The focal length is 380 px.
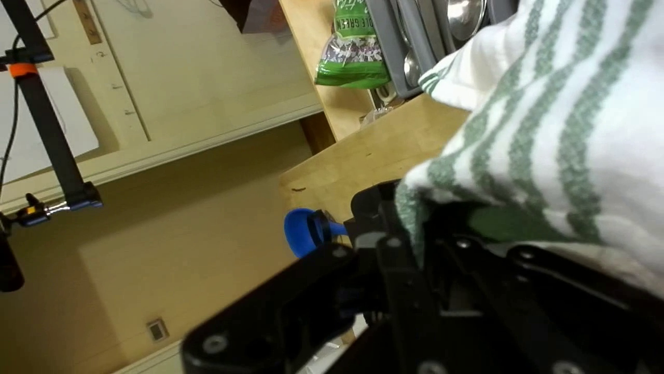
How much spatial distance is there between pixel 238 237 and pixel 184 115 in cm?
89.7

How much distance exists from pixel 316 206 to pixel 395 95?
212mm

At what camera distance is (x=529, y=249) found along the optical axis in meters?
0.119

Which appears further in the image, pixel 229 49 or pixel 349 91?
pixel 229 49

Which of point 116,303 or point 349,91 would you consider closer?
point 349,91

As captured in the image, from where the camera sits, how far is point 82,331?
6.676ft

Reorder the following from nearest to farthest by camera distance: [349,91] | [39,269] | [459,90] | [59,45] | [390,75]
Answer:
[459,90], [390,75], [349,91], [59,45], [39,269]

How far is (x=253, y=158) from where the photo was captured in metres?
2.428

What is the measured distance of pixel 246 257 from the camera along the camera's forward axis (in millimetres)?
2374

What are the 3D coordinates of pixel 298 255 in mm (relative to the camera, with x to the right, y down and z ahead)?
(-55, 104, 592)

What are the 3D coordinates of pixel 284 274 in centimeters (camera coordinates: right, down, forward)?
(-1.4, 2.5, 11.0)

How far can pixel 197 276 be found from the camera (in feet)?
7.418

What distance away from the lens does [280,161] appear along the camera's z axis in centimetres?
249.3

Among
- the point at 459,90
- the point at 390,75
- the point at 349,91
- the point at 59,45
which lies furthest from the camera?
the point at 59,45

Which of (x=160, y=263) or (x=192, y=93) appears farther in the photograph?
(x=160, y=263)

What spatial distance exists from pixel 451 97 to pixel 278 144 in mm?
2312

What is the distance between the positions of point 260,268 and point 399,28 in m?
2.092

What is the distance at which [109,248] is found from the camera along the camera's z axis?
210.2 cm

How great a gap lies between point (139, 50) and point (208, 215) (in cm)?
99.2

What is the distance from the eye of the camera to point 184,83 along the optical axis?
69.09 inches

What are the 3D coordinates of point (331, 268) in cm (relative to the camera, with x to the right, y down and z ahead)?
(-0.1, 2.4, 11.2)

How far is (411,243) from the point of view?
0.137 metres

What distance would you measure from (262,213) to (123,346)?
3.463 ft
